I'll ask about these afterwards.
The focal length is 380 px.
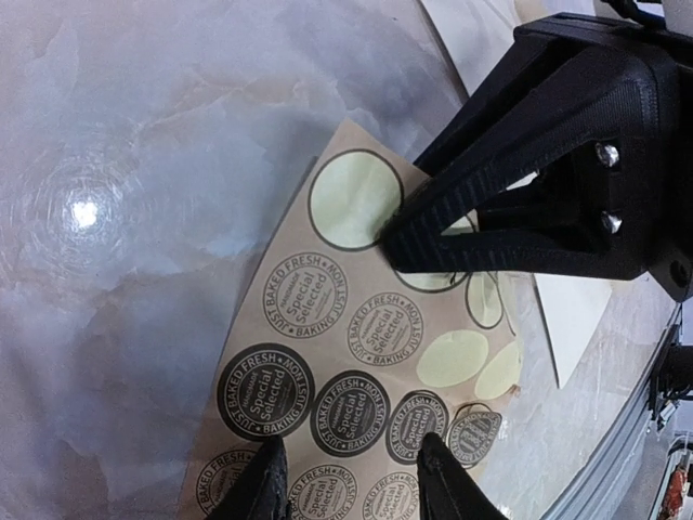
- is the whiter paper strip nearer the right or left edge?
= right
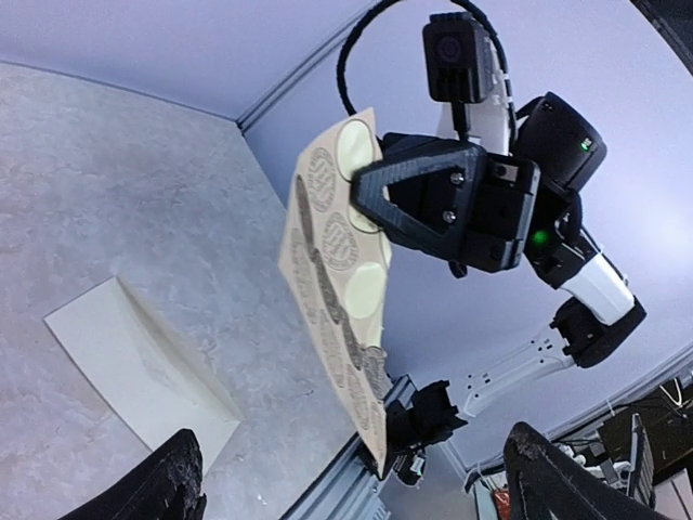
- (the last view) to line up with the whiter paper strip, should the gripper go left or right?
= left
